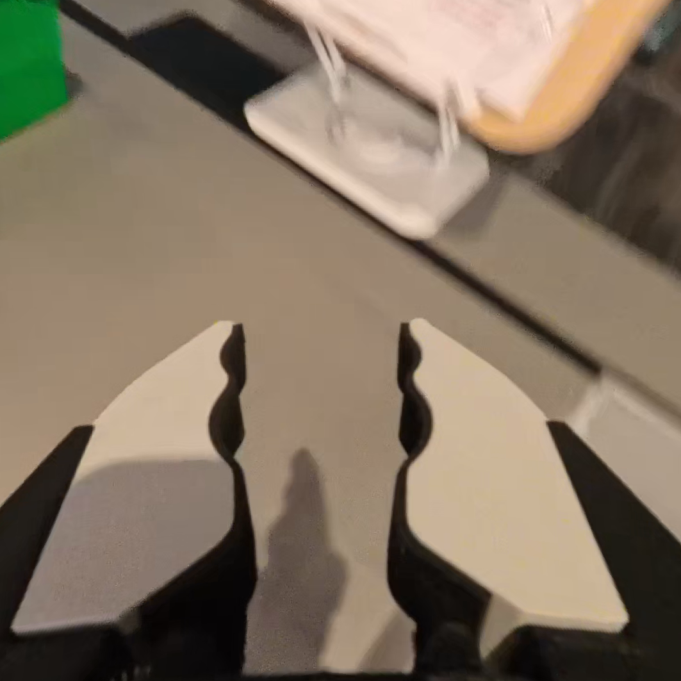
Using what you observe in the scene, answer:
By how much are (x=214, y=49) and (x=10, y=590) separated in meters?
0.634

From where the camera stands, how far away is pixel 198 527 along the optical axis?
0.238ft

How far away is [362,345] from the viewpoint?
408 mm

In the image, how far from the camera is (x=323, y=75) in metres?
0.591

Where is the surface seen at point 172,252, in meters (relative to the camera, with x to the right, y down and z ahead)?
(-0.137, -0.071, 0.419)

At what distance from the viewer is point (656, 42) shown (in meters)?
2.473

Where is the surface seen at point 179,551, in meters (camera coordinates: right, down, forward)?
(-0.022, 0.029, 0.069)

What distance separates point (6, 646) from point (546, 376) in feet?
1.400

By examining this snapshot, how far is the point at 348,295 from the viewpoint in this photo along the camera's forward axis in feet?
1.417

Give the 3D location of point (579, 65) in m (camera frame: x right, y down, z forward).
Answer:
(0.151, -0.174, 0.338)

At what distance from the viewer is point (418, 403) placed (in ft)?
0.324

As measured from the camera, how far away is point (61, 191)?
429 mm

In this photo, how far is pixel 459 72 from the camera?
36.6 centimetres

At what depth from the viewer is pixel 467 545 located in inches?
2.80
